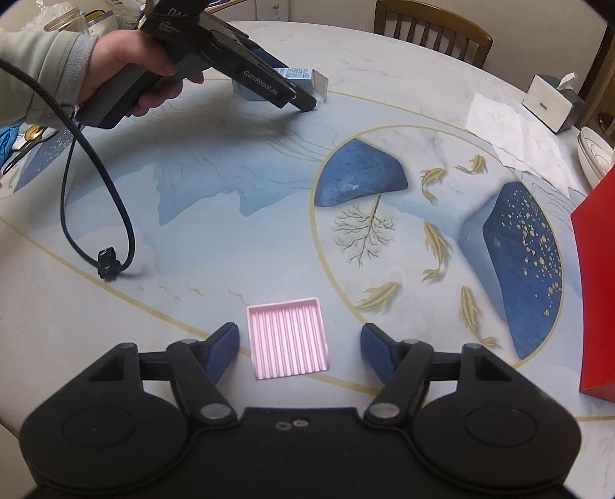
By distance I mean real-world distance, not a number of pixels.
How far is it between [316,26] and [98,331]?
0.615m

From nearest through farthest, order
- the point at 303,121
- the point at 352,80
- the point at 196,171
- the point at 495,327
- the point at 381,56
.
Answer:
the point at 495,327 < the point at 196,171 < the point at 303,121 < the point at 352,80 < the point at 381,56

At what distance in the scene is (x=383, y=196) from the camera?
0.705 feet

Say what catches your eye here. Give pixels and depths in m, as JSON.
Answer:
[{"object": "pink ribbed square tray", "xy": [287, 338], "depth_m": 0.164}]

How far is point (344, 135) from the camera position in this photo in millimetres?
250

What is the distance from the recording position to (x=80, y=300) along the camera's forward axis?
0.170 meters

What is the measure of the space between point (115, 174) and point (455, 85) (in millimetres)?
469

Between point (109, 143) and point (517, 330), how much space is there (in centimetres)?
43.7

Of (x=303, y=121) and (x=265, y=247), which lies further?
(x=303, y=121)

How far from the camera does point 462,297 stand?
17.6 cm

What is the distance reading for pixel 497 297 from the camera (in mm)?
176

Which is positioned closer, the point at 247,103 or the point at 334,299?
the point at 334,299

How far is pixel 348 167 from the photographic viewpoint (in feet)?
0.752

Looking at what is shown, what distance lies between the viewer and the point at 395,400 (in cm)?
6.1

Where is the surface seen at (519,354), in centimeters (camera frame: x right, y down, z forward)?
(15.7, 6.7, 15.5)

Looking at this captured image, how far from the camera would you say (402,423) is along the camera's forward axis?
53 millimetres

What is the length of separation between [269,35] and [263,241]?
454mm

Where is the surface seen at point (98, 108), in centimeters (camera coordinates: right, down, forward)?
(-18.3, -13.9, 18.1)
